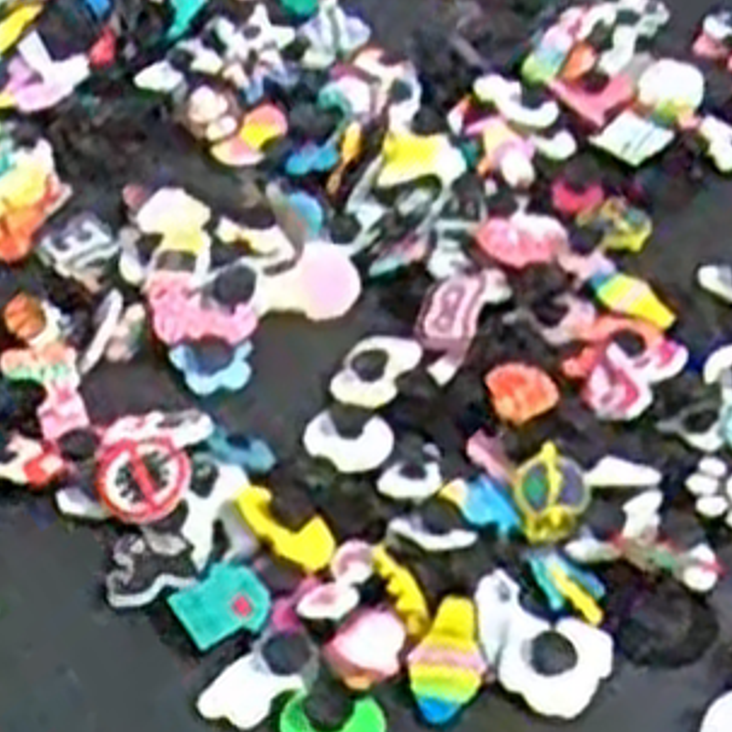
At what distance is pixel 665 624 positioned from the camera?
17.14 inches

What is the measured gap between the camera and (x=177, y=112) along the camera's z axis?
588 millimetres

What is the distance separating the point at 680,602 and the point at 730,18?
312 millimetres

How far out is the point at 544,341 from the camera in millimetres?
513

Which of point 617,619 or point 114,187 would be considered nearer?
point 617,619

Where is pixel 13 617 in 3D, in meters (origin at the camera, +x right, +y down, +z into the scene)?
(-0.088, 0.062, 0.422)

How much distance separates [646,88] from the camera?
62.2cm

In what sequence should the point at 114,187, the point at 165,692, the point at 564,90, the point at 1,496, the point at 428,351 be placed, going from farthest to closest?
1. the point at 564,90
2. the point at 114,187
3. the point at 428,351
4. the point at 1,496
5. the point at 165,692

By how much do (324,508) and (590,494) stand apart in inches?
2.81

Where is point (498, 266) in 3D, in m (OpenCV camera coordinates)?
(0.042, -0.031, 0.534)

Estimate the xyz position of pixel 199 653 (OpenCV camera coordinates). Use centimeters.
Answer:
(-4.1, 7.0, 41.7)

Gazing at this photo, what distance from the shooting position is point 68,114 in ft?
1.93

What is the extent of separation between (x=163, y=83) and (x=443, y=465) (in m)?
0.21

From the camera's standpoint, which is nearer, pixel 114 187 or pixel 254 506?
pixel 254 506

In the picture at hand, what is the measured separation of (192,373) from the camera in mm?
492

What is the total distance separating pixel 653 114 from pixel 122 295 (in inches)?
8.61

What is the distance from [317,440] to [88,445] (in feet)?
0.21

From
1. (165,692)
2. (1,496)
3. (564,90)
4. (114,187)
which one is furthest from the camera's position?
(564,90)

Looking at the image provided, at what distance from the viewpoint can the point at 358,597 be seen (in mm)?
430

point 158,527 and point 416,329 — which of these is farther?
point 416,329

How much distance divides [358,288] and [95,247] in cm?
8.5

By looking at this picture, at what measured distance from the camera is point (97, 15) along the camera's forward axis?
62.7 centimetres

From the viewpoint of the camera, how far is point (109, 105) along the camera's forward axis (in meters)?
0.59
